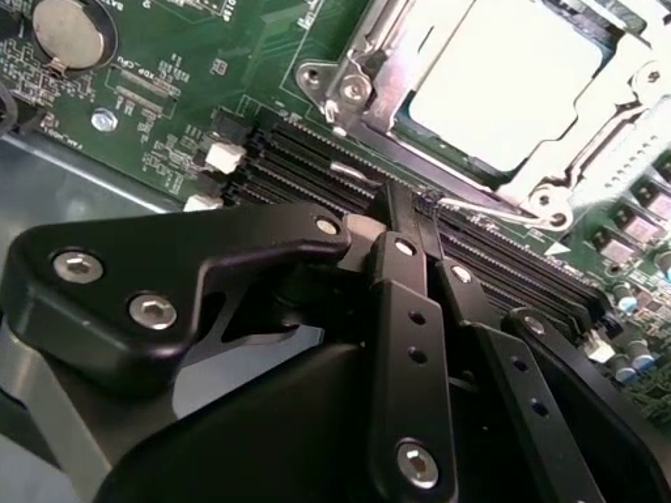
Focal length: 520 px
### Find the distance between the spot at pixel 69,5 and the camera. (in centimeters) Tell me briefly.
Seen from the camera, the spot at pixel 69,5 lies at a depth of 14.4 cm.

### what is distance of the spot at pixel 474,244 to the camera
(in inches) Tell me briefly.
Relative to the camera, the spot at pixel 474,244 sits at a depth of 7.1 in.

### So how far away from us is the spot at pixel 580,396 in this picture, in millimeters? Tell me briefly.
The distance between the lens and the spot at pixel 580,396 is 99 mm.

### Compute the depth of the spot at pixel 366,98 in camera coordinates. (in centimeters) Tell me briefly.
In this image, the depth of the spot at pixel 366,98 is roughly 15.0 cm.

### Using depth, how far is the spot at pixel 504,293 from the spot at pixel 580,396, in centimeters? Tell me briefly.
The spot at pixel 504,293 and the spot at pixel 580,396 are 9.3 cm apart.

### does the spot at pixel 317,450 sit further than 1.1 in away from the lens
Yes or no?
Yes.

